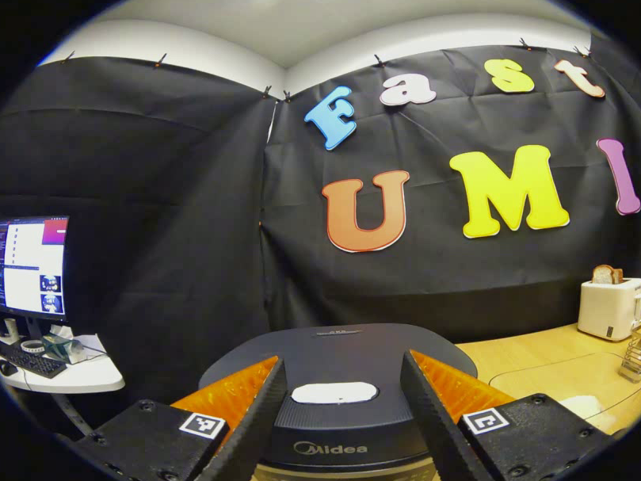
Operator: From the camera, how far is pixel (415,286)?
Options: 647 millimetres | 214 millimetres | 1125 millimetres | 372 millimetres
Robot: 647 millimetres
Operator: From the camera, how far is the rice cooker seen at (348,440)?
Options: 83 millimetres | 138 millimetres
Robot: 83 millimetres
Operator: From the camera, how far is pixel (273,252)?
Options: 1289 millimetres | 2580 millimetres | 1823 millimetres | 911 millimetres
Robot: 911 millimetres
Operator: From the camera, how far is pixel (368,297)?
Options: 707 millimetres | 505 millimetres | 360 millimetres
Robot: 707 millimetres
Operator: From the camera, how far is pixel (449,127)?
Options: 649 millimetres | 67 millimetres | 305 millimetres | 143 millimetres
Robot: 649 millimetres
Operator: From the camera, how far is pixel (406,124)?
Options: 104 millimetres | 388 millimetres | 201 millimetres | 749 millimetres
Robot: 749 millimetres
